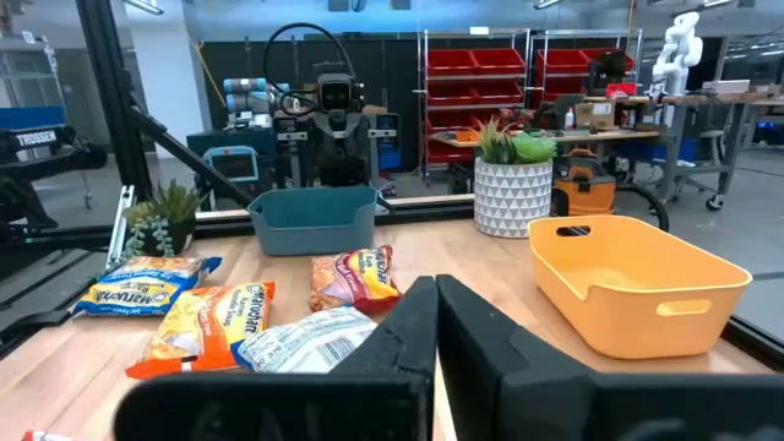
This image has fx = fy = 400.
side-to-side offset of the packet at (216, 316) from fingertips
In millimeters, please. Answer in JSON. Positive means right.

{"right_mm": -190}

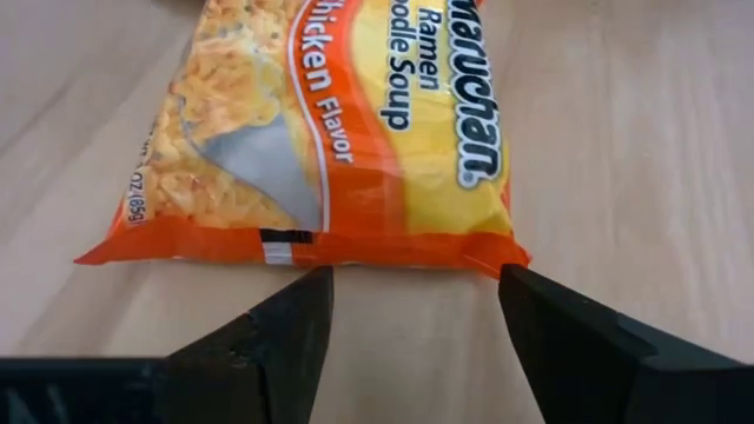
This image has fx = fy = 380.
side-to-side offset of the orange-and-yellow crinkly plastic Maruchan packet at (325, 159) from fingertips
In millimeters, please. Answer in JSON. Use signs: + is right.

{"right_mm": -25}

